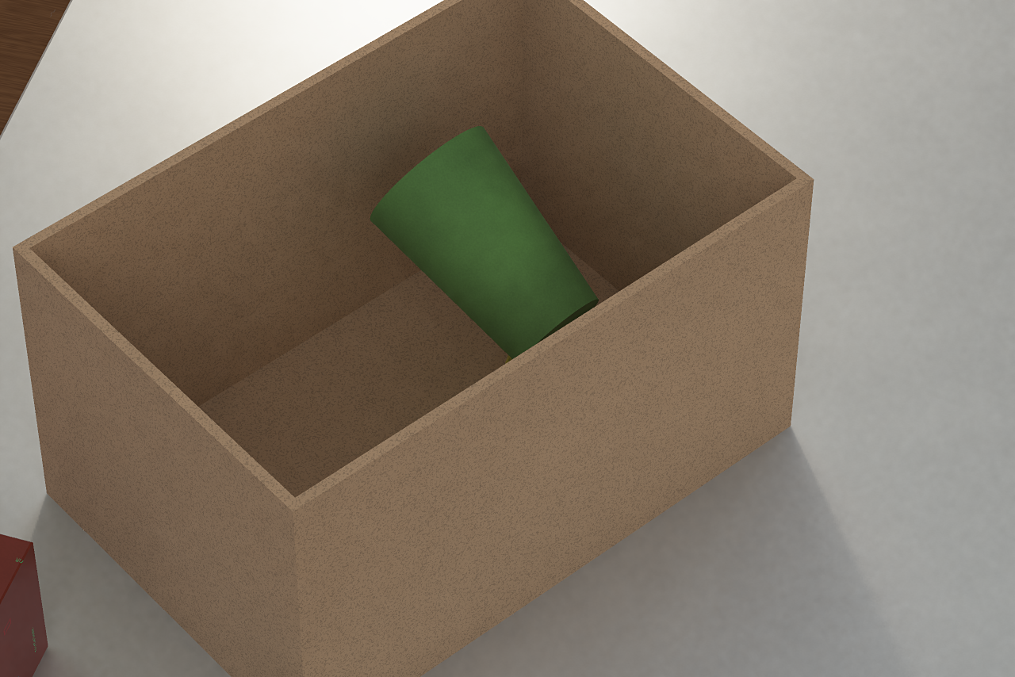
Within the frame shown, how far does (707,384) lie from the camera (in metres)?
1.688

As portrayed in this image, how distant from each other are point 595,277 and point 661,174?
0.111 m

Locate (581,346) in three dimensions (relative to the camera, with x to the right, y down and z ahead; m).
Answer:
(0.032, 0.004, 1.591)

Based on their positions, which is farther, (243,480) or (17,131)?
(17,131)

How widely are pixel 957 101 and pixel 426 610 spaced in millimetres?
469

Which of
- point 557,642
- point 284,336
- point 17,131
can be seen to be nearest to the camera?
point 557,642

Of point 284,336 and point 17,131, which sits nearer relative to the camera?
point 284,336

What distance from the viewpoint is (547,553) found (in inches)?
66.10

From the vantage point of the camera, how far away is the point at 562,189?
1.818 m

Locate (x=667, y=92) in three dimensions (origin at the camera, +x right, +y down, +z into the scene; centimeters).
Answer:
(7.4, -11.5, 169.4)

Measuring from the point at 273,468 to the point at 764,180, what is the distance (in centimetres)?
27.8

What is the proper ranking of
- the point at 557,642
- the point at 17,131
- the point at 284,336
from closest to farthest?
the point at 557,642
the point at 284,336
the point at 17,131

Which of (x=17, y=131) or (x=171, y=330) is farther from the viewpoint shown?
(x=17, y=131)

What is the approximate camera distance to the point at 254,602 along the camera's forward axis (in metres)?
1.596

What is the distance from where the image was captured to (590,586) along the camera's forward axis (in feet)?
5.582

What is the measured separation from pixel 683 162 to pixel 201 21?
361mm

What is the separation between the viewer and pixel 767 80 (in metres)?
1.932

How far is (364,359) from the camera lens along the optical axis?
179.3 centimetres

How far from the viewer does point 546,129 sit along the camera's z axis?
1.801m

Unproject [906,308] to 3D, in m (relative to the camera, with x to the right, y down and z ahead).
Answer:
(0.200, -0.015, 1.821)

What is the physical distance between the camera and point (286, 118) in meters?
1.684

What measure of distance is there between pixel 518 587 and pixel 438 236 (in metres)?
0.167

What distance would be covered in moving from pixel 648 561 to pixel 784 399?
0.108m
